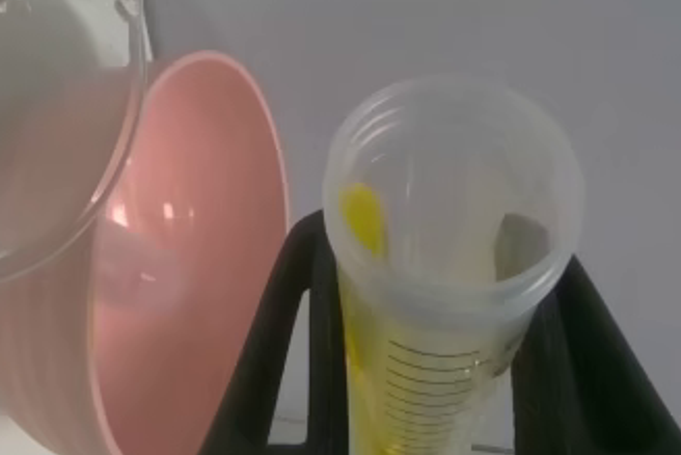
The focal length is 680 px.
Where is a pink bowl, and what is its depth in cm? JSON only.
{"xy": [175, 250], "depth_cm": 28.3}
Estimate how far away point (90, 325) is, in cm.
16.2
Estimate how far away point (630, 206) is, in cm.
31.5
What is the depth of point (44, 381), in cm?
17.3
